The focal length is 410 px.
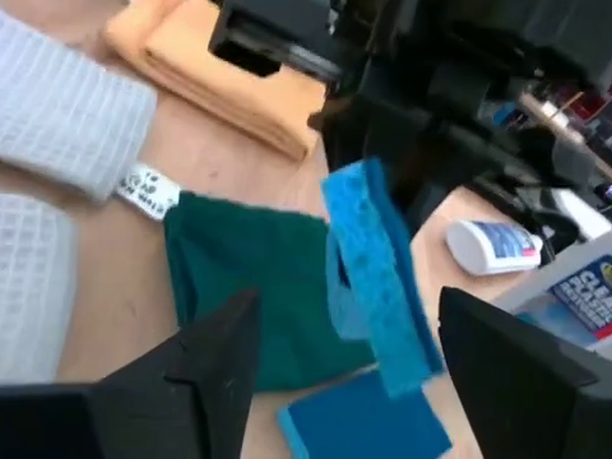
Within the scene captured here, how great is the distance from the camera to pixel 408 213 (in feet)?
0.583

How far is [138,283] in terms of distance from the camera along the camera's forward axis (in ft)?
0.747

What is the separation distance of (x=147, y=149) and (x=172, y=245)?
3.93 inches

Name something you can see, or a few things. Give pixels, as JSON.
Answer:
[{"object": "dark green cloth", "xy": [246, 281]}]

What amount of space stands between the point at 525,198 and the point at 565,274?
14.89 inches

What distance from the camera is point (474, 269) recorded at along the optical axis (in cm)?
42.0

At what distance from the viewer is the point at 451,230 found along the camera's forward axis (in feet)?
1.442

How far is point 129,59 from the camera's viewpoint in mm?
326

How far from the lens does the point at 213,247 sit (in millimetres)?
236

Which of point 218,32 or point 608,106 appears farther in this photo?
point 608,106

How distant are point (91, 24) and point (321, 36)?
0.284 metres

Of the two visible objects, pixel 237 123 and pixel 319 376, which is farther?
pixel 237 123

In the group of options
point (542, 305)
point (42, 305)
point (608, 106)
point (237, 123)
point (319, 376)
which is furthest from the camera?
point (608, 106)

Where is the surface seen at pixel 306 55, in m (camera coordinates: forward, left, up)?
(0.160, 0.000, 0.067)

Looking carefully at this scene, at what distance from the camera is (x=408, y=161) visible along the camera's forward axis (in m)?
0.183

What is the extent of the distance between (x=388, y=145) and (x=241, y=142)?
0.219 m

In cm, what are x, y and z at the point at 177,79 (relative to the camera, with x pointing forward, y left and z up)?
(33.9, 10.5, 12.2)

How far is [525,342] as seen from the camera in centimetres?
7.2
